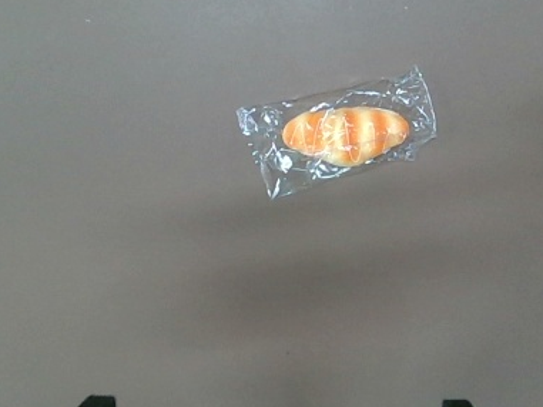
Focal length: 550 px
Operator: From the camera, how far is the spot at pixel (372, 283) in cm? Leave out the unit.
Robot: 63.9
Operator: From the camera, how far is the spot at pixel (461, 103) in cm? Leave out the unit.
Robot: 57.9
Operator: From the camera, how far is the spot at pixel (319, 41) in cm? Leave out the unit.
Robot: 57.5
